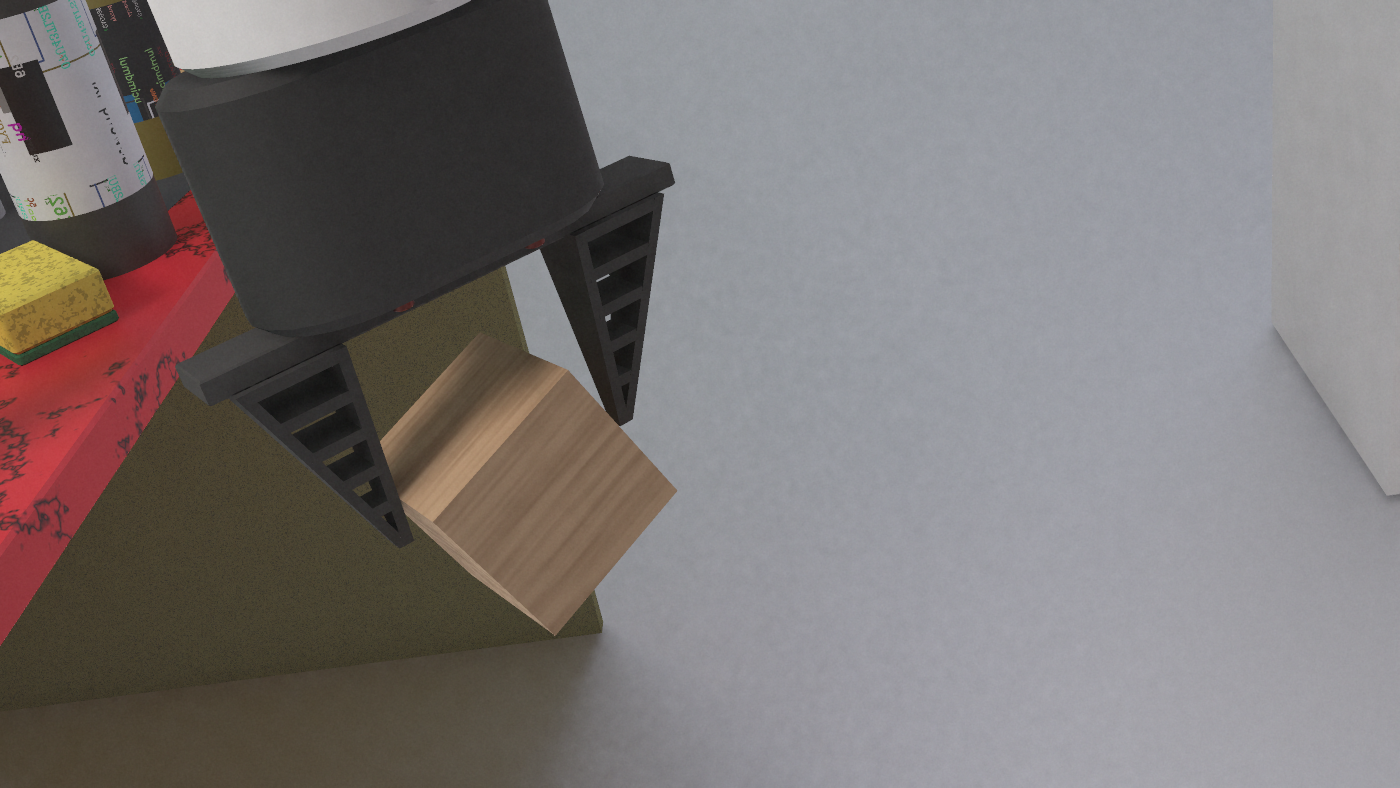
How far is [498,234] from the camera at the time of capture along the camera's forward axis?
326 millimetres

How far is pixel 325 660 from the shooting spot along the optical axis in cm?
174.7

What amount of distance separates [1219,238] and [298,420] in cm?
214.8

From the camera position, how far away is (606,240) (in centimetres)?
37.5

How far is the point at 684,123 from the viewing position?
10.379 feet

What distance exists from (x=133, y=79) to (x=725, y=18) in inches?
116.72

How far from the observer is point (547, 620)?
357 millimetres

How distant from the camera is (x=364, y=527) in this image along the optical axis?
165.0cm

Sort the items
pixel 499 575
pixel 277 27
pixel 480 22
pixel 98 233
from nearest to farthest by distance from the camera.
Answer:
pixel 277 27 → pixel 480 22 → pixel 499 575 → pixel 98 233

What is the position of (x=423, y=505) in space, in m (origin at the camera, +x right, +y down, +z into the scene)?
(-0.063, 0.025, 0.341)

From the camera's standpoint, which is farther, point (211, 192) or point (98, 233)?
point (98, 233)

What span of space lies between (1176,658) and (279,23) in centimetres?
138.8

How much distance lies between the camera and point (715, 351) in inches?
88.83

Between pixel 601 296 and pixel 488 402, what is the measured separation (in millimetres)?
40

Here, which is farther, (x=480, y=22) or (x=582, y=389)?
(x=582, y=389)

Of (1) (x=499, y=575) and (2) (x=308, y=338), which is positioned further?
(1) (x=499, y=575)

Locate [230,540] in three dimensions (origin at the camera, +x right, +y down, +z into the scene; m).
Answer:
(-0.523, 0.163, 1.664)

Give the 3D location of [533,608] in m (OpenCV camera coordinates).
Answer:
(-0.039, 0.051, 0.354)

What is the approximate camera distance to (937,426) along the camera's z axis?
1.96 meters

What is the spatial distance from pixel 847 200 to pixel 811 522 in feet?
3.20

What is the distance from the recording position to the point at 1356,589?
1547mm

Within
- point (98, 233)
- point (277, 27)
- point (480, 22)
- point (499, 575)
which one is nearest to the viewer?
point (277, 27)
